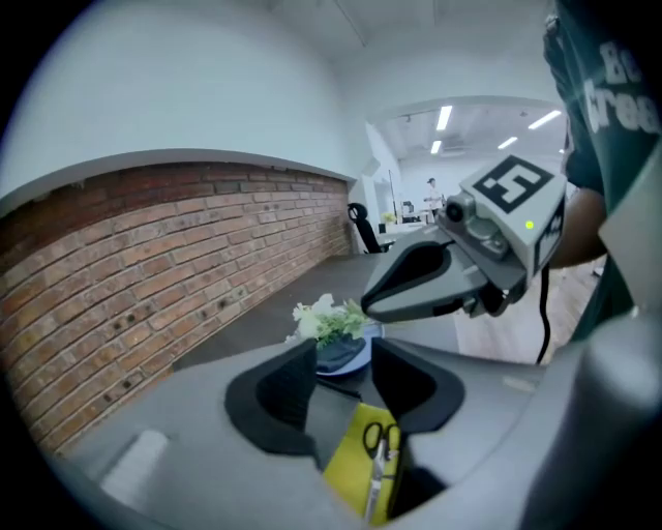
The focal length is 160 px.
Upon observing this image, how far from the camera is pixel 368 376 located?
29.4 cm

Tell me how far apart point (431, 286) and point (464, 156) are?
6.69 metres

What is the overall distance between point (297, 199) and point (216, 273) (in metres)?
0.68

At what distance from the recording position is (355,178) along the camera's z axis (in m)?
1.54

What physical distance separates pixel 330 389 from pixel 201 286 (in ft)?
2.00

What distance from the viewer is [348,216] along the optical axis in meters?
1.65

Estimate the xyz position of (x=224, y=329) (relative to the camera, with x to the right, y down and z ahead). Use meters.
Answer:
(-0.476, 0.279, 0.541)

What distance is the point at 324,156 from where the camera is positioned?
1.04m

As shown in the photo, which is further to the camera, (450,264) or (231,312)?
(231,312)

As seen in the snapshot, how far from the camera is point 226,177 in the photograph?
569 mm

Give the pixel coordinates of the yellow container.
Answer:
(358, 470)

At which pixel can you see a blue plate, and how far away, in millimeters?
[358, 362], 322 millimeters

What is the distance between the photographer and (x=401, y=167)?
4749 mm

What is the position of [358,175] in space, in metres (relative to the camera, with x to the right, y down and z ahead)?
(0.218, -0.963, 1.567)

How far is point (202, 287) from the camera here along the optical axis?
19.75 inches

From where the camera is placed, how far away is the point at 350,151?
1.48m

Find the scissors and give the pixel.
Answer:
(380, 455)

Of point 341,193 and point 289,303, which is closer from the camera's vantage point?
point 289,303

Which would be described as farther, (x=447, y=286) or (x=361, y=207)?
(x=361, y=207)

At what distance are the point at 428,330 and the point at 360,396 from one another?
27.3cm

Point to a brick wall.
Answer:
(155, 268)
